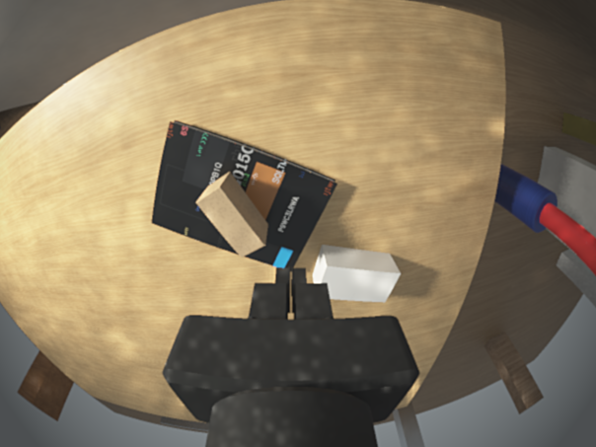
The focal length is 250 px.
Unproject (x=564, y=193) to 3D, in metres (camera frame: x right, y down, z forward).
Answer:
(1.565, -0.168, 0.860)

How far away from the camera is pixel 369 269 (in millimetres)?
313

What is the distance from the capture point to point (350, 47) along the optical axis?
223 mm

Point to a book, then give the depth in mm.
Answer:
(258, 175), 279 mm

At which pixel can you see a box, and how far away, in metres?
(234, 215), 0.249 metres

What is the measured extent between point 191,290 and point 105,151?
25.7 centimetres

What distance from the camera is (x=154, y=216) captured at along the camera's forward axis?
29.8 centimetres

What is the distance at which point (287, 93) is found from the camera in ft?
0.813

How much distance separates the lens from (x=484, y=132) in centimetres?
26.9

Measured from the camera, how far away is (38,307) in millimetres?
435

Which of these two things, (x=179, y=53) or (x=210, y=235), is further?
(x=210, y=235)

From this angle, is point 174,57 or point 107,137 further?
point 107,137

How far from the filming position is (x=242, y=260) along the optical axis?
35.4 cm

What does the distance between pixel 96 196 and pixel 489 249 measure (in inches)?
74.39

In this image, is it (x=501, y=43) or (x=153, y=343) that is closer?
(x=501, y=43)

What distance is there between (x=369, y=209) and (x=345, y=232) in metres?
0.045

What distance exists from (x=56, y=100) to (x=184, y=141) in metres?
0.244

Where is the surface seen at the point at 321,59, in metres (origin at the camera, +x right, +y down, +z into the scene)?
(0.025, -0.177, 0.230)

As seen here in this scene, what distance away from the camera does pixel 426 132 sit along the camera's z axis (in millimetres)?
272

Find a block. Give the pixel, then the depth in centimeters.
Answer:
[355, 273], 31.3 centimeters
